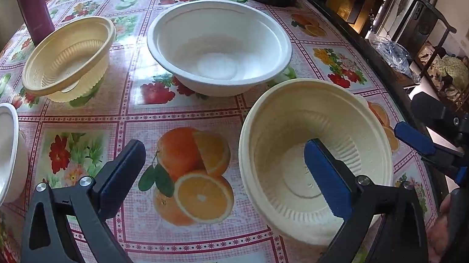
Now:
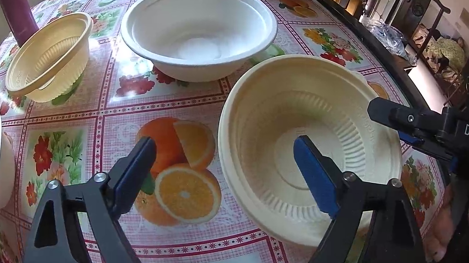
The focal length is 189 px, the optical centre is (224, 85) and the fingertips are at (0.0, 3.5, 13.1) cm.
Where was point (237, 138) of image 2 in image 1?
[254, 151]
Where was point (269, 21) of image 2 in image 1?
[285, 43]
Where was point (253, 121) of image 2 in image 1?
[266, 136]
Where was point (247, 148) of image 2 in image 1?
[259, 160]
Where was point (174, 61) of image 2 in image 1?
[196, 77]
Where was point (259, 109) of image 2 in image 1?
[272, 126]
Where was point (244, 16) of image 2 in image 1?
[261, 36]
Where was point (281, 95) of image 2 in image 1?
[291, 114]
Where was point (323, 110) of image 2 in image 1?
[326, 128]
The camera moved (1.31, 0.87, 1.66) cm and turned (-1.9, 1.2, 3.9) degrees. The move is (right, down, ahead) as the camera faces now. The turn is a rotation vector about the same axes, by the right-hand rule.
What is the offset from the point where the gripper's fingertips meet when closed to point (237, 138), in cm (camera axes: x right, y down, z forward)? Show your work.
Same point in image 1: (254, 151)
Lens distortion: small
Corrected for the turn = (254, 151) rotated by (1.9, -1.2, -3.9) degrees = (254, 142)
Shift in x = 254 - 237 = 17 px
Pixels from centre = 254 - 224 = 30 px
Depth = (focal length · move right - pixels from centre · move ahead) / shift = (189 · 1.31 - 30 · 1.66) / 17 = (247.59 - 49.8) / 17 = 197.79 / 17 = 11.6 cm
Right of the camera ≈ 0.9 cm
Down from the camera ≈ 3.4 cm
From the fingertips = (right, down, depth) - fingertips = (0.9, 3.4, 11.6) - (0.0, 3.5, 13.1) = (0.9, -0.1, -1.5) cm
Between the fingers? yes
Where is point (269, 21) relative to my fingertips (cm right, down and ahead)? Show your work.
Same point in image 1: (285, 43)
Lens distortion: too large to triangulate
Estimated depth ≈ 17.3 cm
Right of the camera ≈ 4.5 cm
Down from the camera ≈ -6.3 cm
From the fingertips = (right, down, depth) - fingertips = (4.5, -6.3, 17.3) - (0.0, 3.5, 13.1) = (4.5, -9.8, 4.2) cm
Between the fingers? no
